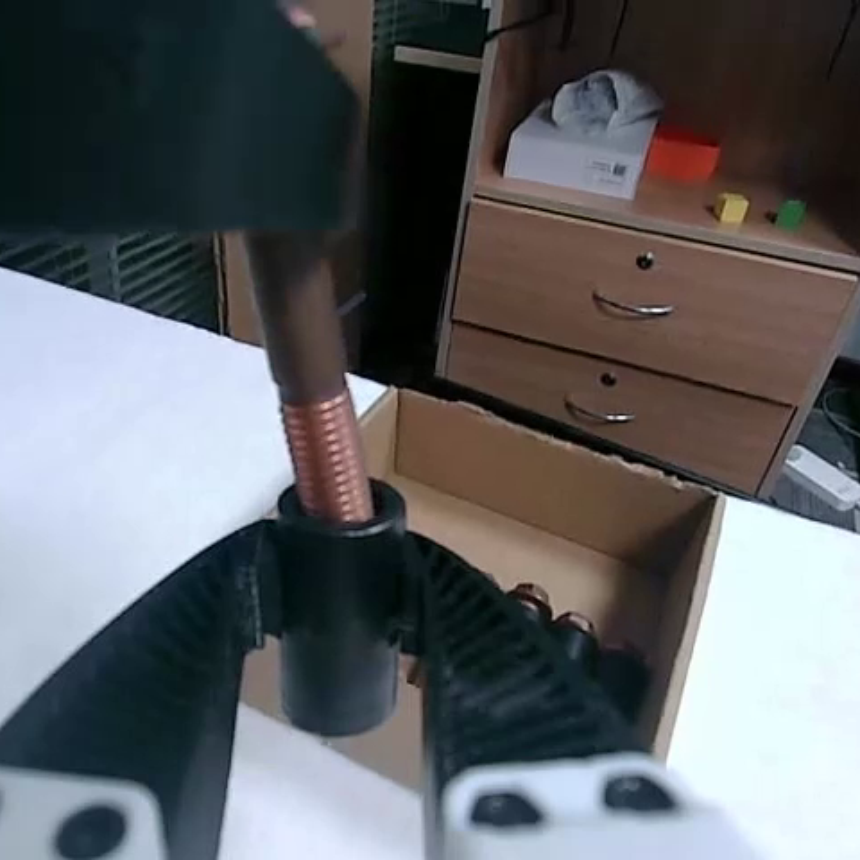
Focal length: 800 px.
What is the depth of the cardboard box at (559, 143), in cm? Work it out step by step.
Physical span ≈ 18.9 cm
Opposite edges: (510, 134), (646, 160)
Span in pixels = √((646 - 510)² + (160 - 134)²) = 138 px
Distance = focal length · physical span / span in pixels = 800 · 18.9 / 138 = 109.6 cm
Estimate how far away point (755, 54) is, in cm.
116.8
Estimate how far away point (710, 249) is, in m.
1.05
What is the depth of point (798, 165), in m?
1.22
